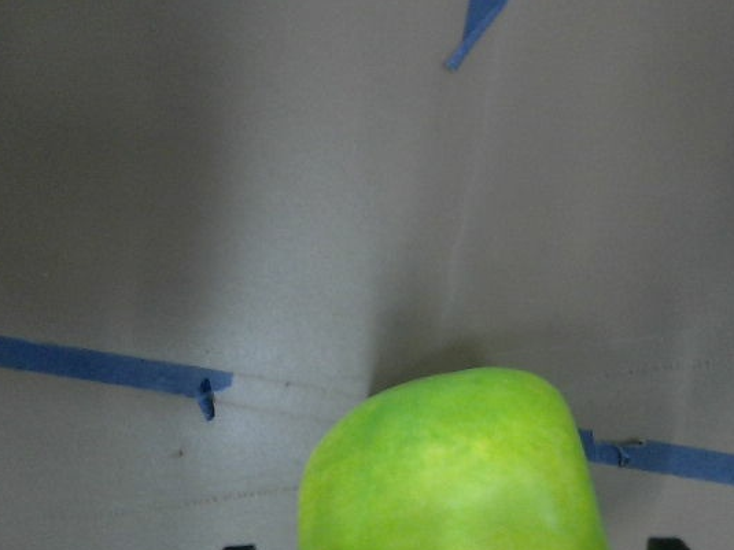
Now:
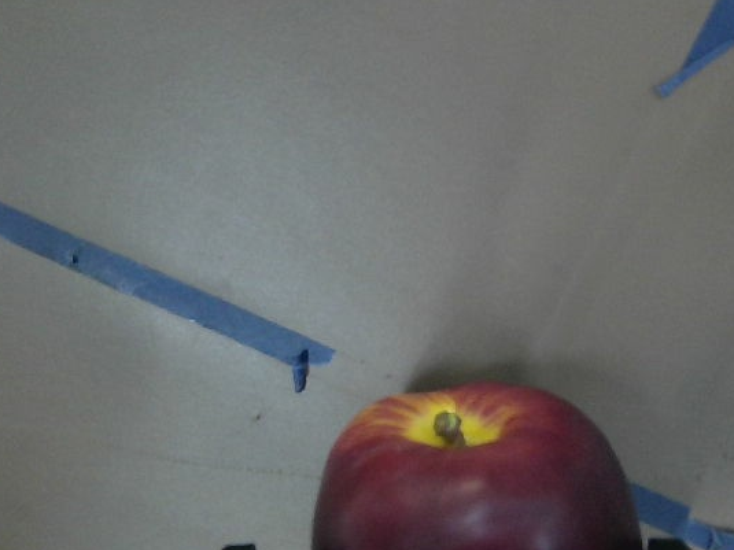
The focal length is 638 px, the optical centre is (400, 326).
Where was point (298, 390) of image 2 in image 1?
[209, 418]
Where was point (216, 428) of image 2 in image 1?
[143, 474]
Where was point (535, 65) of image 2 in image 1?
[335, 66]
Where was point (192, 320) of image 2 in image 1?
[92, 379]
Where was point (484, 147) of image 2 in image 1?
[312, 151]
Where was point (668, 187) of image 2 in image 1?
[485, 146]
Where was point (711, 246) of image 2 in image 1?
[538, 189]
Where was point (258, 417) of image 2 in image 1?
[179, 453]
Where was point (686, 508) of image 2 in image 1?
[590, 431]
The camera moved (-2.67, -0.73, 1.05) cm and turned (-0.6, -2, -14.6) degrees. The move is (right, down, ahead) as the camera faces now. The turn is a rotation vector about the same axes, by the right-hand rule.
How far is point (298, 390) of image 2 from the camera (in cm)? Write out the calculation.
Match in image 1: (209, 418)
Lens distortion: small
Without the rotation = (209, 418) rotated by (0.6, 2, 14.6) degrees = (217, 363)
Disparity in x = 217 - 298 = -81 px
Pixels from centre = 217 - 400 = -183 px
Depth = (focal length · move right - pixels from centre · move ahead) / disparity = (638 · (-2.67) - (-183) · 1.05) / (-81) = (-1703.46 - (-192.15)) / (-81) = -1511.31 / (-81) = 18.7 cm
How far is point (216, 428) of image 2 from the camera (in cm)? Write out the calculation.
Match in image 1: (143, 474)
Lens distortion: small
Without the rotation = (143, 474) rotated by (0.6, 2, 14.6) degrees = (141, 399)
Disparity in x = 141 - 216 = -75 px
Pixels from centre = 141 - 400 = -259 px
Depth = (focal length · move right - pixels from centre · move ahead) / disparity = (638 · (-2.67) - (-259) · 1.05) / (-75) = (-1703.46 - (-271.95)) / (-75) = -1431.51 / (-75) = 19.1 cm
